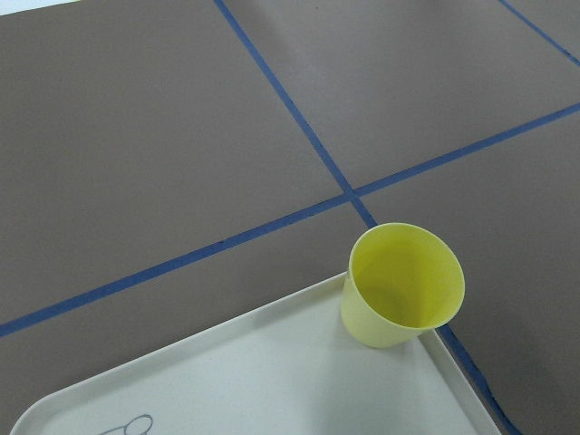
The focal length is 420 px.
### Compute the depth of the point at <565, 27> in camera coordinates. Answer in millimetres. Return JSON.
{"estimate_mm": 598}

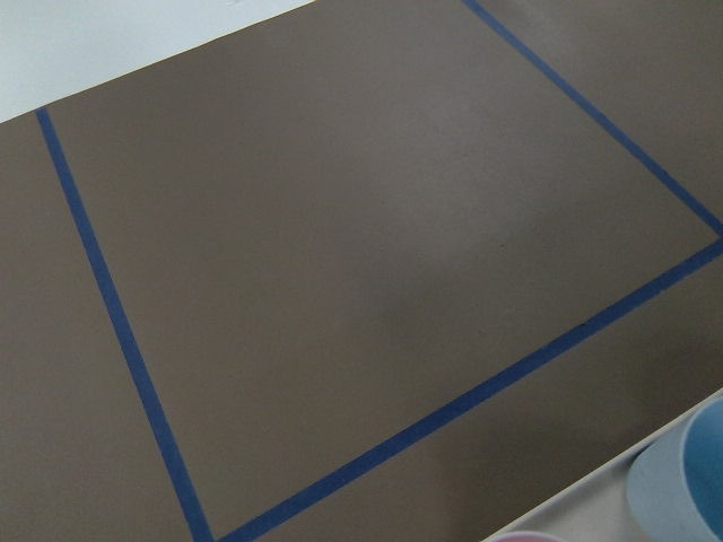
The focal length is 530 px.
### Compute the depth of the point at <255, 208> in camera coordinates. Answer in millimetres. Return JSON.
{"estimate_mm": 398}

